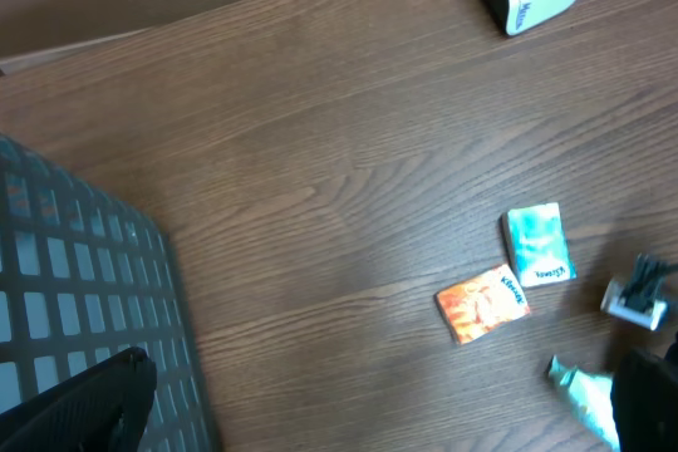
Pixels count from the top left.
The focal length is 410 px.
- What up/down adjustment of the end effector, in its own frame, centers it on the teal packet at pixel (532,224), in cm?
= down: 9.4
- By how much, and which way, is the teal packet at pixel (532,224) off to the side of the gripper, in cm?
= right: 15.3
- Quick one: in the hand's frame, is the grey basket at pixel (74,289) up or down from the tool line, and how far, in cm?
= down: 7.5
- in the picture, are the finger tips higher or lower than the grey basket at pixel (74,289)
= lower
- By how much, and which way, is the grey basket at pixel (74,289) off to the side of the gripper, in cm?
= left: 18.6
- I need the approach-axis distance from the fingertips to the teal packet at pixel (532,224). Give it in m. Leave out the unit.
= 0.276
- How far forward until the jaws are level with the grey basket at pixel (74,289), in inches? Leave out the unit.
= 5.5
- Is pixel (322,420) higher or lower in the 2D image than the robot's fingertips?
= lower
